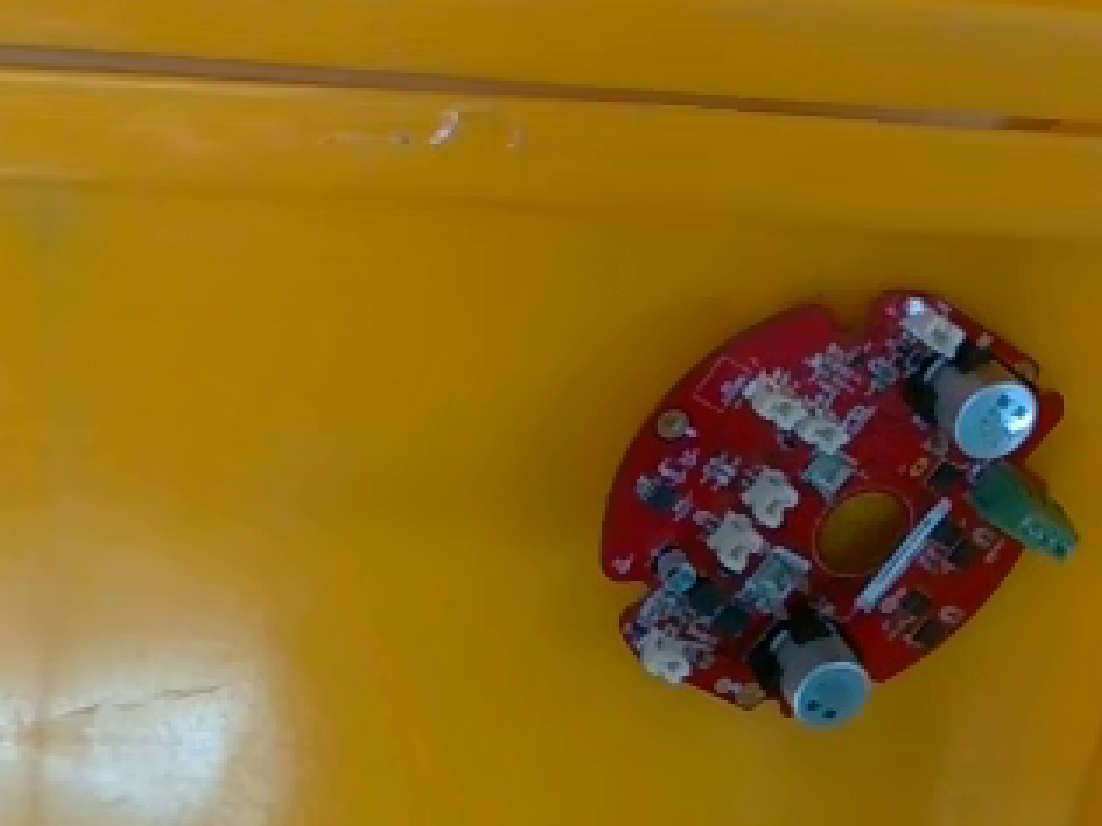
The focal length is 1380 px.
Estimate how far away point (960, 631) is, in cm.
29.0
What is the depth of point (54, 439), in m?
0.264
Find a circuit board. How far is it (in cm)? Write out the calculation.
Pixel: (739, 505)
Opposite edges: (654, 672), (993, 332)
Size in the image = sqrt((993 - 654)**2 + (672 - 332)**2) = 480 px
Actual size ~ 9.1 cm
Depth = focal length * actual size / size in the image = 1380 * 9.1 / 480 = 26.2 cm
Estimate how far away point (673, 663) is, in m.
0.270
